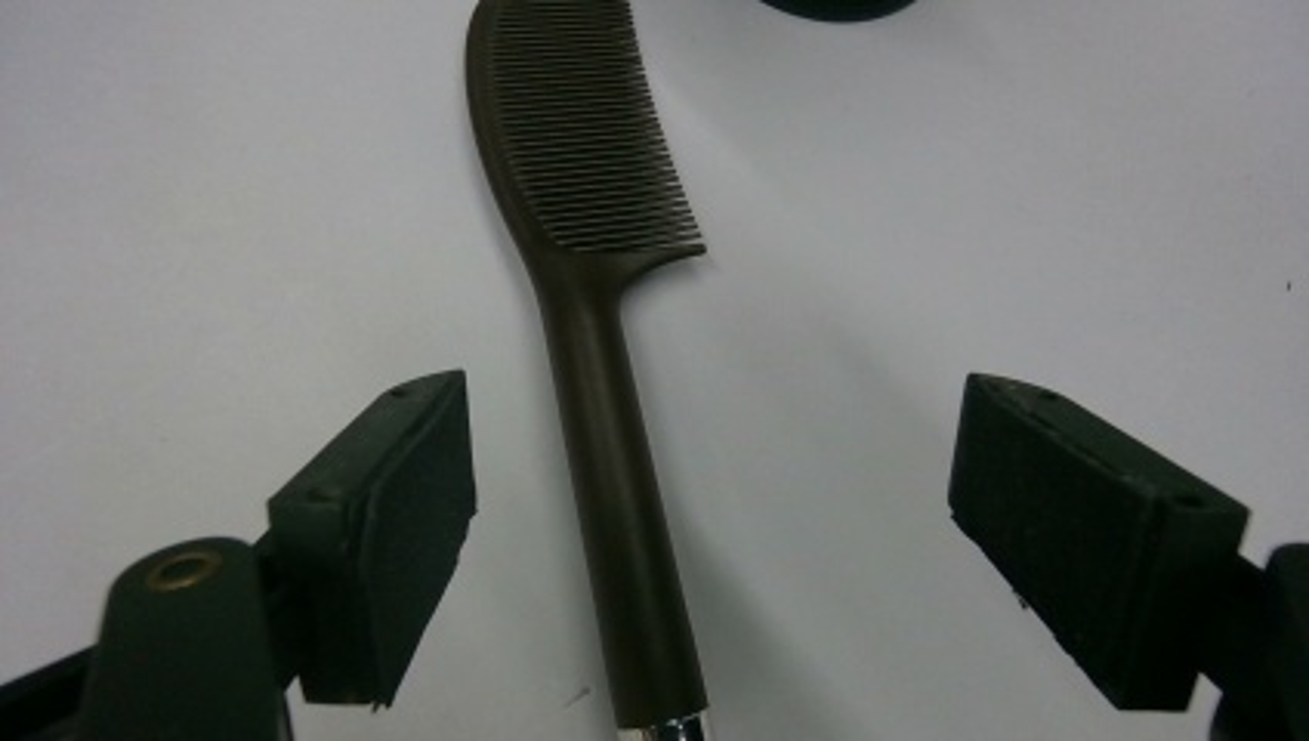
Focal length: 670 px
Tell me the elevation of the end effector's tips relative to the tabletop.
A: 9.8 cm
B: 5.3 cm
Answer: B
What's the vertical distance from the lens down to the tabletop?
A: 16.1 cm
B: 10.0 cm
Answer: A
